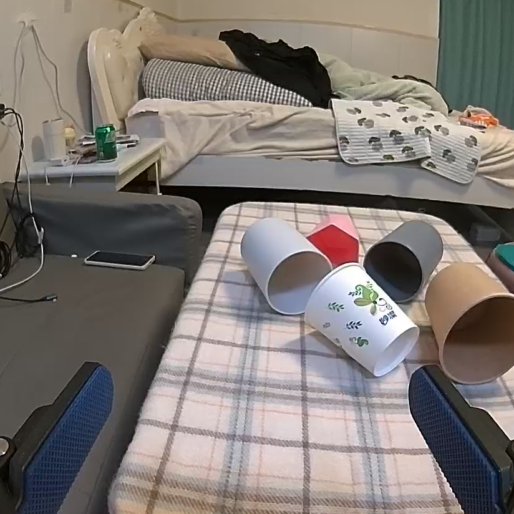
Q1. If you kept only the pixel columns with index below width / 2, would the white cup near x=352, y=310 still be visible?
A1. no

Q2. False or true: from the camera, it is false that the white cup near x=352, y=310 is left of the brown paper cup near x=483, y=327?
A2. false

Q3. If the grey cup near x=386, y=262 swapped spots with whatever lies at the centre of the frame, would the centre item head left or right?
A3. right

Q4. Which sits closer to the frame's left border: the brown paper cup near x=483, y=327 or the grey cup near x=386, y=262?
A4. the grey cup

